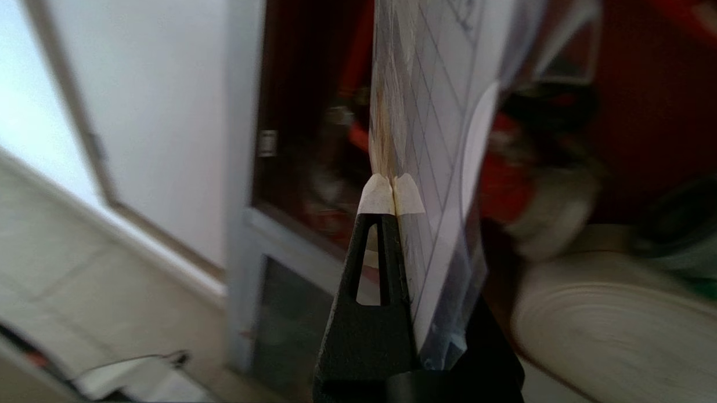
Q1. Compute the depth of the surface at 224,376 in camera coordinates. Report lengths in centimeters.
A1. 120.1 centimeters.

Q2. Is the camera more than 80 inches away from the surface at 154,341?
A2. No.

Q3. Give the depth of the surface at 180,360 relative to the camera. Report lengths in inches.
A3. 47.7 inches.

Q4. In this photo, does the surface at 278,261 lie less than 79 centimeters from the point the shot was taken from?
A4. Yes.

